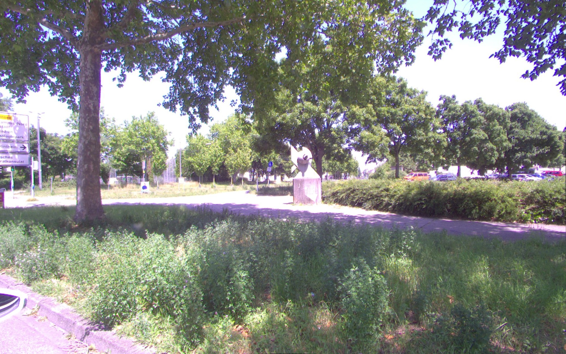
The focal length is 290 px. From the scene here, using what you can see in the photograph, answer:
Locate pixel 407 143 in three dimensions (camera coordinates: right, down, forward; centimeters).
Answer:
(1233, -368, 2879)

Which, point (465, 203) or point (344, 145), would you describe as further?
point (344, 145)

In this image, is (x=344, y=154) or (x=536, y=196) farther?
(x=344, y=154)

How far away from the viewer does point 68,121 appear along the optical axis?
46.5m

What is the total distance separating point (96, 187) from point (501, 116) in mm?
36318

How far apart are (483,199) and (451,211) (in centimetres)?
117

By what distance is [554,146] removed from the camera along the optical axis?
31.4m

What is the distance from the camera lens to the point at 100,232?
757 cm

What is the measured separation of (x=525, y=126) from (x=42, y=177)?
66.0 metres

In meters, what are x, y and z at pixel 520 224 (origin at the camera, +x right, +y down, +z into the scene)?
(7.26, 1.22, 8.87)

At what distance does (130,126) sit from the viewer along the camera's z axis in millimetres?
54857

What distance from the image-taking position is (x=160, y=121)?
5667cm

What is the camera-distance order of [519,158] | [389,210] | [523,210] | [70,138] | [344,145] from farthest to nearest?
1. [70,138]
2. [519,158]
3. [344,145]
4. [389,210]
5. [523,210]

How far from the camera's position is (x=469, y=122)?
95.5 ft

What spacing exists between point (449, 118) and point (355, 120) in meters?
15.9

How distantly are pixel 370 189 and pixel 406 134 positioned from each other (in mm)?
16997

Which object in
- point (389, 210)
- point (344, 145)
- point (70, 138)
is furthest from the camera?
point (70, 138)

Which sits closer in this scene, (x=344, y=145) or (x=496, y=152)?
(x=344, y=145)

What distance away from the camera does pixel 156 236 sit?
23.9 feet

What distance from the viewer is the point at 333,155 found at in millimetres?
30920

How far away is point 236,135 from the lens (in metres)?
63.1

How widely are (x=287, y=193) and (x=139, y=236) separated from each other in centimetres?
1875

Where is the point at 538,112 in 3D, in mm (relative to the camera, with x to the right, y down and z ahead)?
(29928, -7844, 33976)
